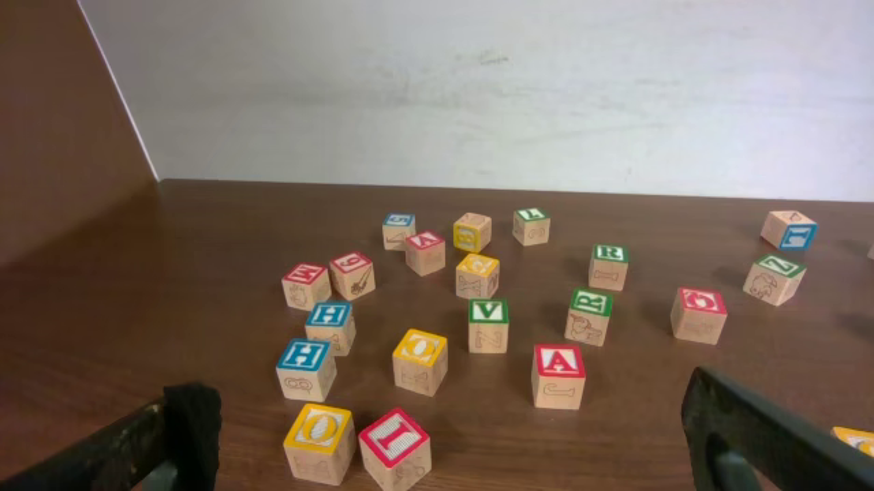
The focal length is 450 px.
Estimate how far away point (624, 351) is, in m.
0.34
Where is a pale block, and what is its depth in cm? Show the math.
Pixel: (320, 438)
Endpoints: (286, 437), (353, 450)
Apparent size = √((353 − 286)² + (450 − 437)²) = 68 px
Physical size ≈ 4.0 cm
Depth = focal length × physical size / apparent size = 450 × 4.0 / 68 = 26.5 cm
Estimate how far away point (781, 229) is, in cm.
45.9
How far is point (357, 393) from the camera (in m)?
0.32
